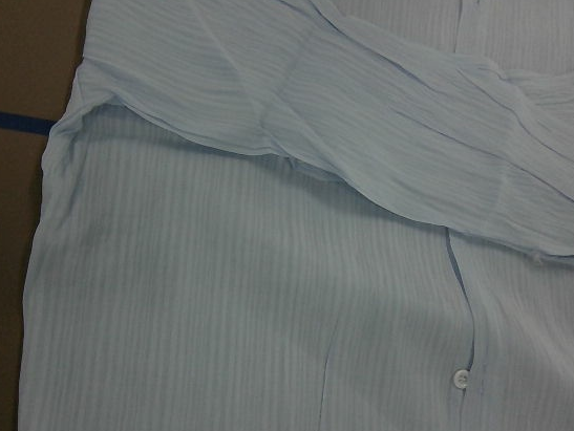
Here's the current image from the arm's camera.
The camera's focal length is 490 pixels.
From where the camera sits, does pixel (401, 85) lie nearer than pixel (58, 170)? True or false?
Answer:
False
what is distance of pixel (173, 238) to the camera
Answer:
287 millimetres
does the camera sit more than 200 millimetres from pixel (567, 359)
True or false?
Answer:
True
